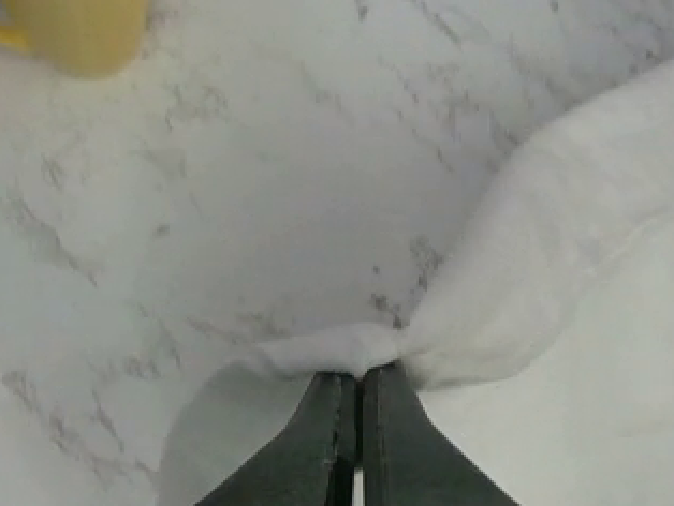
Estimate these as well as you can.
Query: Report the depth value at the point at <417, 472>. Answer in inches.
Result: 3.6
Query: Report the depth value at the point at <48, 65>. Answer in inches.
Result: 20.2
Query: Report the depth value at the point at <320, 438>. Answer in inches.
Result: 4.0
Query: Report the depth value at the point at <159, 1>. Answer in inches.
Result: 21.2
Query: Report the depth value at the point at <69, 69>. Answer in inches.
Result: 19.7
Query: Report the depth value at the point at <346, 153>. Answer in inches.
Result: 20.3
